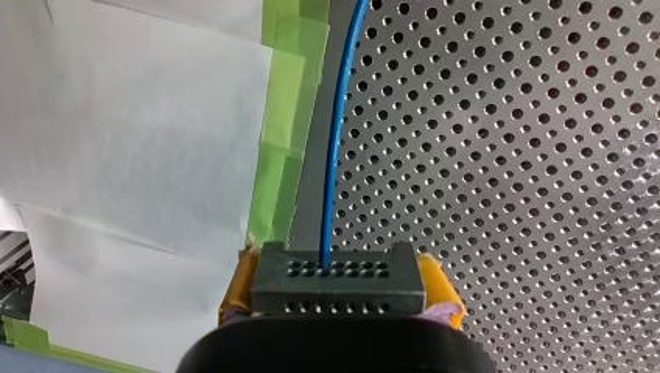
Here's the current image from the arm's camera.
Does the surface at (502, 277) sit beyond the 10 inches mark from the camera? True or false?
True
Estimate how far from the lens the surface at (129, 31) is. I need it in inches. Just the number.
15.2
Tell me the distance from the viewpoint to the surface at (430, 64). I need it in inches. Just the number.
13.9
depth from camera for the surface at (567, 72)
I need it in inches. Just the number.
13.4
